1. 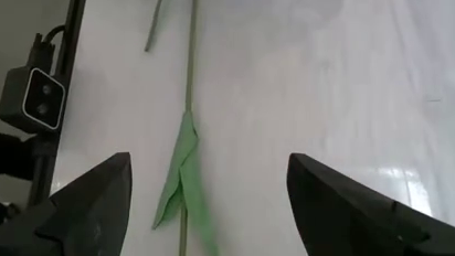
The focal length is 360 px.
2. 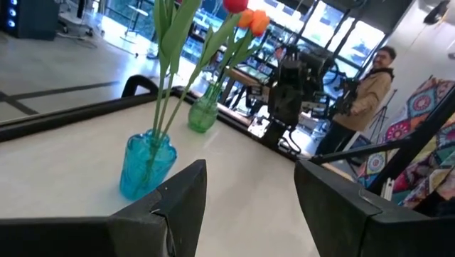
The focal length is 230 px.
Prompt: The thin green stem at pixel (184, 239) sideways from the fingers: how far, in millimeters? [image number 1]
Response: 7mm to the left.

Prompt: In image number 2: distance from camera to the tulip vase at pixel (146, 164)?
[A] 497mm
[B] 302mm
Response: [B]

